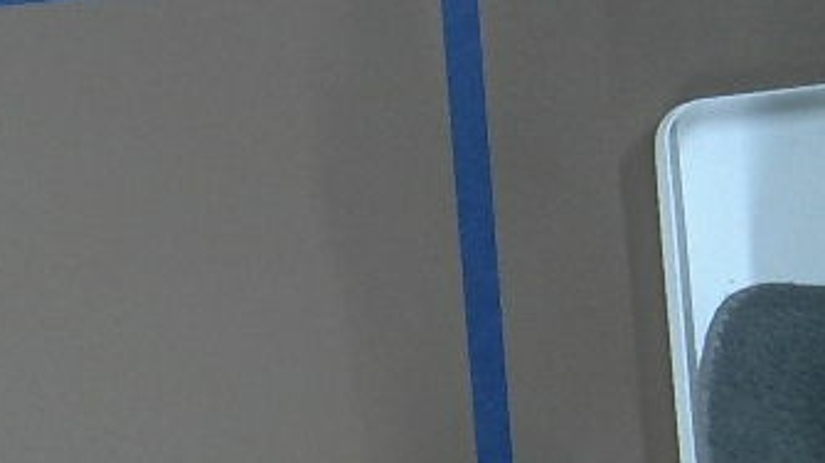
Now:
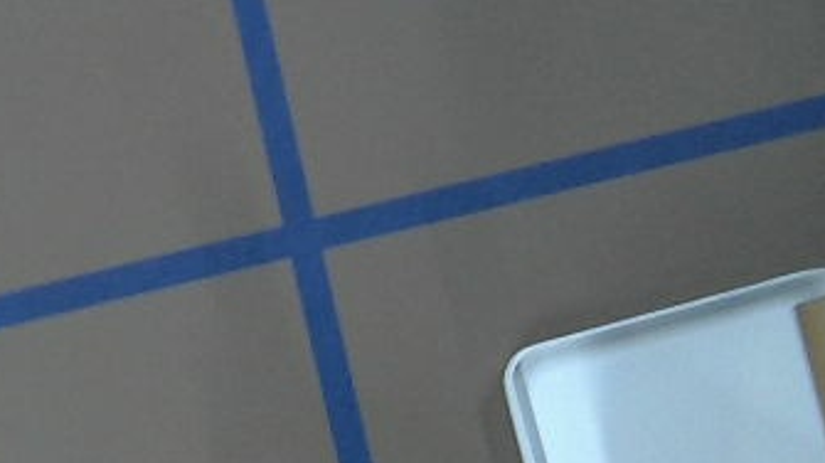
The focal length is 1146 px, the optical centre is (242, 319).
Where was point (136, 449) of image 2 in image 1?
[237, 154]
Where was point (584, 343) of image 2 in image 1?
[751, 107]
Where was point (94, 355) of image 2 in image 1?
[204, 42]
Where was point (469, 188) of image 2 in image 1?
out of view
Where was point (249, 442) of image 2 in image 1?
[363, 164]
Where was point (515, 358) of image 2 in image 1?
[674, 112]
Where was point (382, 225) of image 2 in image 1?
out of view
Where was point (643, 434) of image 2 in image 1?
[794, 217]
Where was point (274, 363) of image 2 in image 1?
[403, 80]
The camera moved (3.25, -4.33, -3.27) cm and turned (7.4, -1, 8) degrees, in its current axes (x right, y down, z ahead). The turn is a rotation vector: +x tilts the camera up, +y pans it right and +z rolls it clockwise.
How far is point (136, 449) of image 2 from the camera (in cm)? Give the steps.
Match in image 1: (237, 154)
Lens distortion: small
Without the rotation = (237, 154) rotated by (-7.4, 1, -8) degrees = (244, 304)
Parallax in y = 304 - 449 = -145 px
Pixels from centre = 304 - 319 = -15 px
Depth = (focal length * move down - pixels from centre * move ahead) / parallax = (1146 * (-4.33) - (-15) * (-3.27)) / (-145) = (-4962.18 - 49.05) / (-145) = -5011.23 / (-145) = 34.6 cm
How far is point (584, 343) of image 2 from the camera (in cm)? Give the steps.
Match in image 1: (751, 107)
Lens distortion: small
Without the rotation = (751, 107) rotated by (-7.4, 1, -8) degrees = (741, 187)
Parallax in x = 741 - 584 = 157 px
Pixels from centre = 741 - 242 = 499 px
Depth = (focal length * move right - pixels from centre * move ahead) / parallax = (1146 * 3.25 - 499 * (-3.27)) / 157 = (3724.5 - (-1631.73)) / 157 = 5356.23 / 157 = 34.1 cm
